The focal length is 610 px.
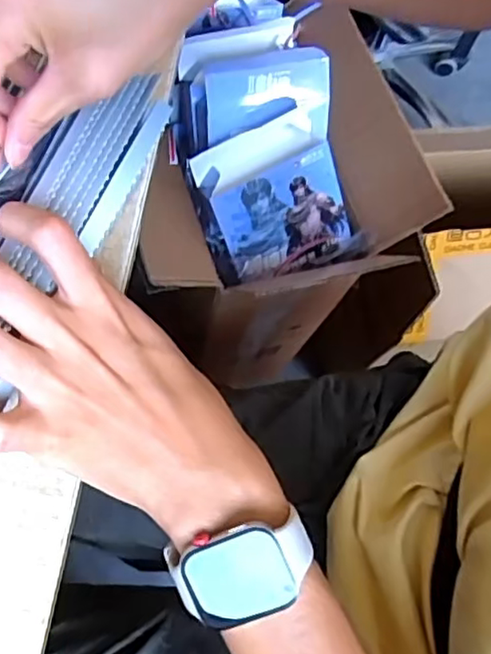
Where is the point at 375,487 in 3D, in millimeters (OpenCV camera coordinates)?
(88, 114, 464)

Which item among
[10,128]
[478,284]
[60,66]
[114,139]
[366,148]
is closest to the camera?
[60,66]

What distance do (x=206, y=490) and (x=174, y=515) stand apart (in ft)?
0.055

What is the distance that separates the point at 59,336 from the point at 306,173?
18.77 inches

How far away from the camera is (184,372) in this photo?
0.889 ft

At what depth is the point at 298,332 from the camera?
899 mm

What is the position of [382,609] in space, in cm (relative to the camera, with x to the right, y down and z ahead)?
(8.4, 18.3, 42.8)

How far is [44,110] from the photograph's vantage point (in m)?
0.248

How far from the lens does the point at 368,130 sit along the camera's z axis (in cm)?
68.5

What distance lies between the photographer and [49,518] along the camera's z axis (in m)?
0.296

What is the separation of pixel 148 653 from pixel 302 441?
197mm

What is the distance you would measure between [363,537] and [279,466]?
0.084m

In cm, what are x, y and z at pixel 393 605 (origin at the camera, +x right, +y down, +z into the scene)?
(9.1, 18.0, 42.9)

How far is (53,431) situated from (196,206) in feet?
1.638

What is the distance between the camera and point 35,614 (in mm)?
280

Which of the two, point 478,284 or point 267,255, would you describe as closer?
point 267,255

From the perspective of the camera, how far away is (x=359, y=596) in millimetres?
433

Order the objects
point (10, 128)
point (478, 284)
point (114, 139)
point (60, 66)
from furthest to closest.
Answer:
1. point (478, 284)
2. point (114, 139)
3. point (10, 128)
4. point (60, 66)

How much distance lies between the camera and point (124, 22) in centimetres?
21.9

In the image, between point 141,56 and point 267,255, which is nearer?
point 141,56

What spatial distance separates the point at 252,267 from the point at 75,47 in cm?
48.4

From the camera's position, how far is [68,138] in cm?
28.5

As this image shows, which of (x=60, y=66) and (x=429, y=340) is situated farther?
(x=429, y=340)
